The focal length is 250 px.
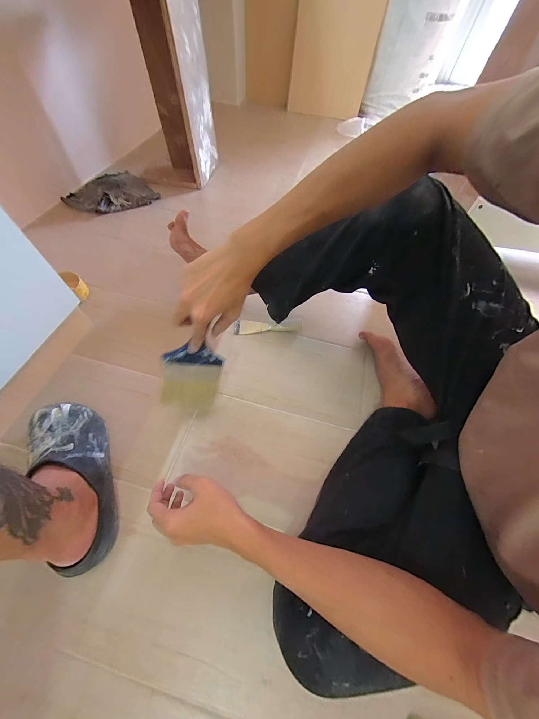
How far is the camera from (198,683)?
328 mm

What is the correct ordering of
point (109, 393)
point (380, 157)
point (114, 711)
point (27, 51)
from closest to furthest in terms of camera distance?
point (380, 157) < point (114, 711) < point (109, 393) < point (27, 51)

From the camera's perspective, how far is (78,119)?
3.233 ft

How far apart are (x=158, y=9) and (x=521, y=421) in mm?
1143

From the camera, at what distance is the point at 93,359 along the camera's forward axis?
1.860ft

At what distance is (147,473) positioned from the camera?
454mm

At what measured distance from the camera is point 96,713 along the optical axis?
0.309m

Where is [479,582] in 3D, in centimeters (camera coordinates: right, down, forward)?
(24.3, 25.7, 29.0)

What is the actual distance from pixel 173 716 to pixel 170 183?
1.374 meters

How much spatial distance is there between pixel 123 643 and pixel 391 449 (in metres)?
0.468

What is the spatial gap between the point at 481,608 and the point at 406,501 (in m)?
0.113

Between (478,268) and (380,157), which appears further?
(478,268)

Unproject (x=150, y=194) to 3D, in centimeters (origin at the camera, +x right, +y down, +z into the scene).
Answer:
(-43.0, -59.6, 90.9)

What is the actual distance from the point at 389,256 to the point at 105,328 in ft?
2.093

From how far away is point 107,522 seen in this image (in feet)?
1.306

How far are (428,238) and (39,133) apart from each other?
49.71 inches

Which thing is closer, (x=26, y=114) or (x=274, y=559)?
(x=274, y=559)

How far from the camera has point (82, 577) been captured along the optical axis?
368 mm

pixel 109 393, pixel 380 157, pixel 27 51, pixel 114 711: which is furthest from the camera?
pixel 27 51

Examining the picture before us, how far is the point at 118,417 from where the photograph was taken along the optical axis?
0.503m

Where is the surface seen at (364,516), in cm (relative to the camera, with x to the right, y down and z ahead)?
(13.0, 21.4, 34.1)

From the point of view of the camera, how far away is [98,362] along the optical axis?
564 mm

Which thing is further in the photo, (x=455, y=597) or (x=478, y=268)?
(x=478, y=268)
